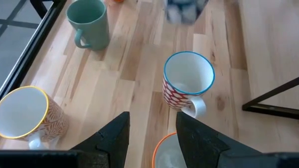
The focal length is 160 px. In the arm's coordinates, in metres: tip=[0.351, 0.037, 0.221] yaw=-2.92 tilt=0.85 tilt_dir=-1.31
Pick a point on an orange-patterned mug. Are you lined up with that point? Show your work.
Orange-patterned mug: at (22, 117)
Spot straight below the gripper: (152, 158)
Offset right in the picture: about -0.212 m
Offset up in the picture: about 0.053 m
Picture right, in the arm's axes = (cos(yaw), sin(yaw)) = (cos(-2.92), sin(-2.92)) = (-0.976, -0.220)
Picture up, in the arm's axes = (-sin(yaw), cos(yaw)) = (0.220, -0.976)
Move = offset right * picture right + offset up * picture up = -0.212 * (-0.976, -0.220) + 0.053 * (0.220, -0.976) = (0.219, -0.005) m
New position = tip + move = (0.351, 0.037) + (0.219, -0.005) = (0.570, 0.032) m
Distance to move = sqrt(0.219^2 + (-0.005)^2) = 0.219 m
Lined up (within 0.02 m)? 0.219 >= 0.02, so no
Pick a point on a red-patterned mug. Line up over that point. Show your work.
Red-patterned mug: at (187, 82)
Spot straight below the gripper: (152, 158)
Offset right in the picture: about 0.073 m
Offset up in the picture: about 0.134 m
Picture right, in the arm's axes = (cos(yaw), sin(yaw)) = (cos(-2.92), sin(-2.92)) = (-0.976, -0.220)
Picture up, in the arm's axes = (-sin(yaw), cos(yaw)) = (0.220, -0.976)
Move = offset right * picture right + offset up * picture up = 0.073 * (-0.976, -0.220) + 0.134 * (0.220, -0.976) = (-0.042, -0.147) m
New position = tip + move = (0.351, 0.037) + (-0.042, -0.147) = (0.309, -0.110) m
Distance to move = sqrt((-0.042)^2 + (-0.147)^2) = 0.153 m
Lined up before the move (within 0.02 m)? 0.153 >= 0.02, so no
